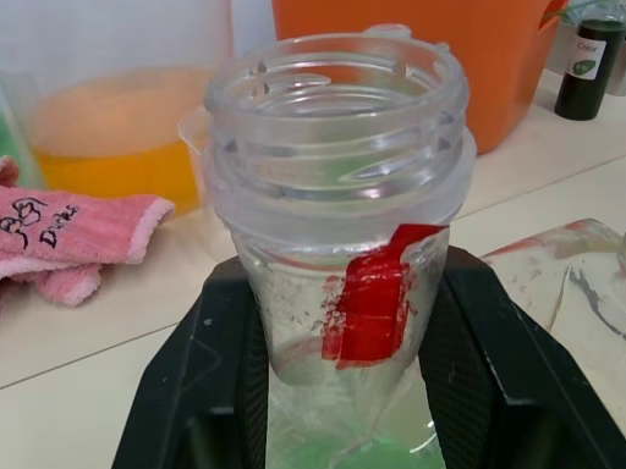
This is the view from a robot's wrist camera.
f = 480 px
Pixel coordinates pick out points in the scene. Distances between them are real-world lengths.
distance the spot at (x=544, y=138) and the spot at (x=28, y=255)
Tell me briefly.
About 41.9 cm, straight-line.
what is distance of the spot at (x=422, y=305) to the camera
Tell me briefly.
7.2 cm or so.
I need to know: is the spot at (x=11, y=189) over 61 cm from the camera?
no
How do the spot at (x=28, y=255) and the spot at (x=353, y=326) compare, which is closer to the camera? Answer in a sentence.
The spot at (x=353, y=326) is nearer the lens.
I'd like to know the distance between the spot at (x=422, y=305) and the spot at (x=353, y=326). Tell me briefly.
1.1 cm or so.
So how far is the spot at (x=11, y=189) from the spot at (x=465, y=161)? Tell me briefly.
Approximately 30.3 cm.
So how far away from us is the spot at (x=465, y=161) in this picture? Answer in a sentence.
The camera is 6.8 cm from the spot at (x=465, y=161).
